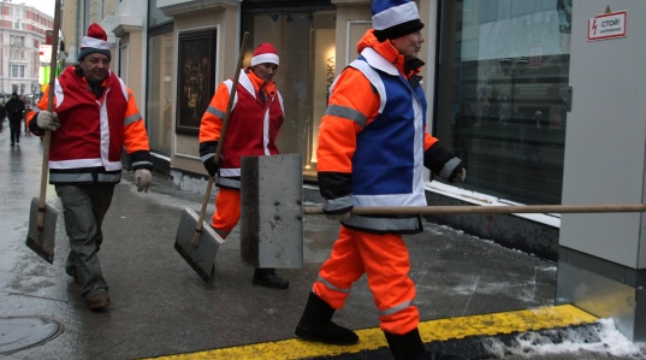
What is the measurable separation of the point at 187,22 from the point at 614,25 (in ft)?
26.1

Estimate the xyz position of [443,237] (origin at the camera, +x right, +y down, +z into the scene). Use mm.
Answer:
(1220, 586, 7193)

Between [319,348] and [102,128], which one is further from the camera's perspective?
[102,128]

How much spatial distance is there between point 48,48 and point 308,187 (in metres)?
29.9

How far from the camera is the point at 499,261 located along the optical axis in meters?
6.13

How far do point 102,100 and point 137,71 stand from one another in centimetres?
997

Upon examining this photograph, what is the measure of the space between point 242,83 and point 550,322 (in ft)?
9.07

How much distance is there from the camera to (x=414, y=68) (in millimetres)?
3635

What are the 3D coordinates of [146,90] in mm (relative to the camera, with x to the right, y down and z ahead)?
(-3540, -1782, 14191)

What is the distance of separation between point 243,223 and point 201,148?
4.82 feet

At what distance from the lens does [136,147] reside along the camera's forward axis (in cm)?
497

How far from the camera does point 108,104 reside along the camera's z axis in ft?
15.8

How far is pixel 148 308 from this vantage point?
467cm

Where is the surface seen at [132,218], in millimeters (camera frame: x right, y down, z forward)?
(-2173, 440, 8103)

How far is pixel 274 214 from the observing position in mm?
3776

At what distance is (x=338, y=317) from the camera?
4.53 meters

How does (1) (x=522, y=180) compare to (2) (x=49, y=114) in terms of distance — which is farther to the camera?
(1) (x=522, y=180)

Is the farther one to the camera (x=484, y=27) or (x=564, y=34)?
(x=484, y=27)

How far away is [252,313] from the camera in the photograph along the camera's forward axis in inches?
181

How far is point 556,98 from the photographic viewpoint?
6226mm

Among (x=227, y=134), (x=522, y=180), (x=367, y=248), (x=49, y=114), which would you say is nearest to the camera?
(x=367, y=248)

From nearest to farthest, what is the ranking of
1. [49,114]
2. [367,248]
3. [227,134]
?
[367,248]
[49,114]
[227,134]

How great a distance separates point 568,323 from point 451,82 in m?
4.21
